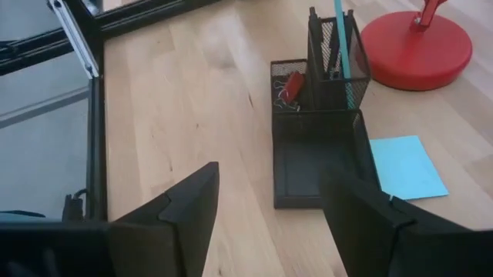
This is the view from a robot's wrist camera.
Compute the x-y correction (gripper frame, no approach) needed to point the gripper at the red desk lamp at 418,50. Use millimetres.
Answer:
Go 232 millimetres right and 48 millimetres up.
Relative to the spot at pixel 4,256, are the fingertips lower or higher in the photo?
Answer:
In the photo, the fingertips appear higher than the spot at pixel 4,256.
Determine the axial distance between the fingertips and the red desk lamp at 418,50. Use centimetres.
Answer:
27.8 centimetres along the approach axis.
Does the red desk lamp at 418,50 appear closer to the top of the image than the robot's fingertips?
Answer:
Yes.
